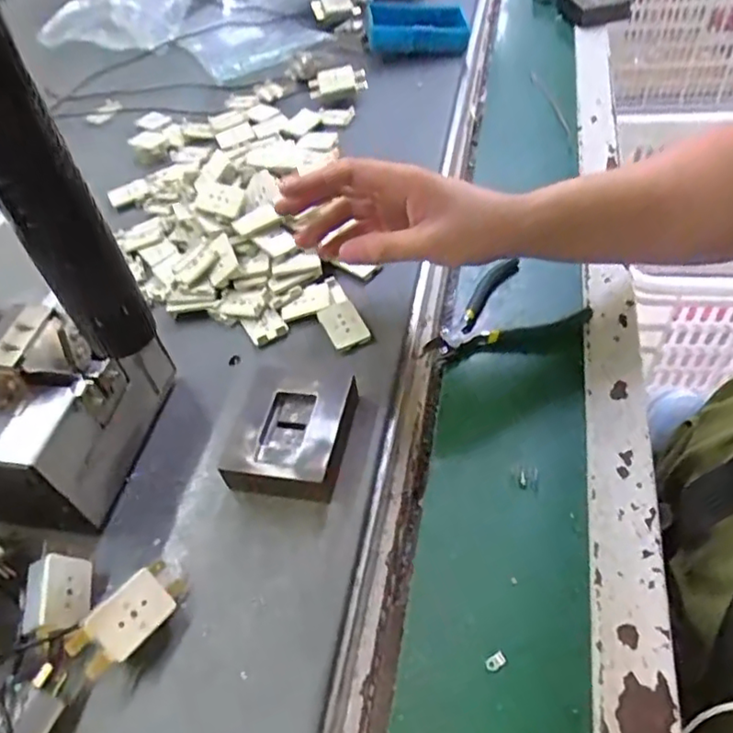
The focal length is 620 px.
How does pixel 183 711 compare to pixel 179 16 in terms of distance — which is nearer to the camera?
pixel 183 711

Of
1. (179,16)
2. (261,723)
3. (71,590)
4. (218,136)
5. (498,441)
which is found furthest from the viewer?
(179,16)

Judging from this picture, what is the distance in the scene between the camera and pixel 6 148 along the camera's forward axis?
22.4 cm

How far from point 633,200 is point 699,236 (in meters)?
0.060

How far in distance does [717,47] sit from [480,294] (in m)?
1.269

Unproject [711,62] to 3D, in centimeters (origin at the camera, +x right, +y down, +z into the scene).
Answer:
(77.1, -68.1, 138.8)

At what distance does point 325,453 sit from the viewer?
36.0 centimetres

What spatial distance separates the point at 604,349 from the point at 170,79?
562 mm

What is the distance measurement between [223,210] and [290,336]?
0.125 m

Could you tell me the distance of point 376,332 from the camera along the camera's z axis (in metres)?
0.449

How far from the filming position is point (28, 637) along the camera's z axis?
316mm

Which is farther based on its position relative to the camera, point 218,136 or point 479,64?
point 479,64

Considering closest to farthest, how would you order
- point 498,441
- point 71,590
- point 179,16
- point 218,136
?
point 71,590 → point 498,441 → point 218,136 → point 179,16

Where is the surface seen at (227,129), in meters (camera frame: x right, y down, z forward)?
(-0.145, -0.246, 0.645)

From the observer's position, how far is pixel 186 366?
0.451 meters

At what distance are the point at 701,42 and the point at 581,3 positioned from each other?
72.3 centimetres

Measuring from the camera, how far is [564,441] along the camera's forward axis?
1.359 feet

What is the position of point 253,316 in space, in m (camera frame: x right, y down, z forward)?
(-0.085, -0.038, 0.466)

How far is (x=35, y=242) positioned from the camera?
0.837 feet

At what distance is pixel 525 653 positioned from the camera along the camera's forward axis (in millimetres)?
333

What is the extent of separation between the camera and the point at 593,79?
2.367 feet

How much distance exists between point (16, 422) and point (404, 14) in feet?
2.201

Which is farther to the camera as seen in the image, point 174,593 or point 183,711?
point 174,593
